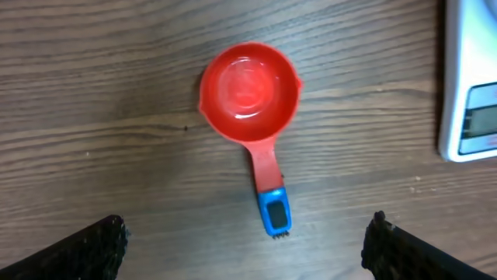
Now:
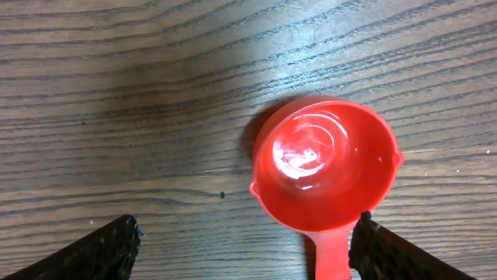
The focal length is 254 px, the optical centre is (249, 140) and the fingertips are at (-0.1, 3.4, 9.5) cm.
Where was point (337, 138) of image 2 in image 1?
[264, 77]
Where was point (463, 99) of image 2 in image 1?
[355, 50]
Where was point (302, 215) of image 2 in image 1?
[241, 132]
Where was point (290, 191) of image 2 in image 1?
[234, 119]
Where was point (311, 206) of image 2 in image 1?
[248, 127]
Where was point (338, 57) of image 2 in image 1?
[262, 21]
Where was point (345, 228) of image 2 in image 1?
[270, 138]
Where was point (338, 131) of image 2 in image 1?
[264, 70]
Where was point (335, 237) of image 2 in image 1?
[264, 146]
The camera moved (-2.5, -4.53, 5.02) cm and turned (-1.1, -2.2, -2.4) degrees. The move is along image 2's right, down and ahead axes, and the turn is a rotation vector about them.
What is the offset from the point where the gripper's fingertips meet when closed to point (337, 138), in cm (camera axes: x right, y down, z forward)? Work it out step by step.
Match in image 1: (264, 77)
Lens distortion: small
With the camera's turn undone = (264, 77) rotated by (1.1, 2.2, 2.4) degrees = (277, 72)
Disparity in y = 72 - 138 = -66 px
Pixels from centre = 72 - 140 = -68 px
Depth = (focal length * move down - pixels from centre * move ahead) / disparity = (254 * (-4.53) - (-68) * 5.02) / (-66) = (-1150.62 - (-341.36)) / (-66) = -809.26 / (-66) = 12.3 cm
Right of the camera = (x - centre x) * depth / focal length = (337 - 249) * 12.3 / 254 = 4.3 cm
Down from the camera = (y - centre y) * depth / focal length = (138 - 140) * 12.3 / 254 = -0.1 cm
From the fingertips = (right, down, depth) - fingertips = (4.3, -0.1, 12.3) - (-0.1, 3.4, 9.5) = (4.4, -3.5, 2.8) cm
If I closed now, would that point be between the fingertips? no
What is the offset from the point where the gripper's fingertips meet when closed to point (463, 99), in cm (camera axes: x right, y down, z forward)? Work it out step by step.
Match in image 1: (355, 50)
Lens distortion: small
With the camera's turn undone = (355, 50) rotated by (1.1, 2.2, 2.4) degrees = (371, 48)
Disparity in x = 371 - 463 = -92 px
Pixels from centre = 371 - 249 = 122 px
Depth = (focal length * move right - pixels from centre * move ahead) / disparity = (254 * (-2.5) - 122 * 5.02) / (-92) = (-635 - 612.44) / (-92) = -1247.44 / (-92) = 13.6 cm
Right of the camera ≈ 11.7 cm
Down from the camera ≈ -2.2 cm
From the fingertips = (right, down, depth) - fingertips = (11.7, -2.2, 13.6) - (-0.1, 3.4, 9.5) = (11.8, -5.6, 4.1) cm
If I closed now, would that point be between the fingertips? no
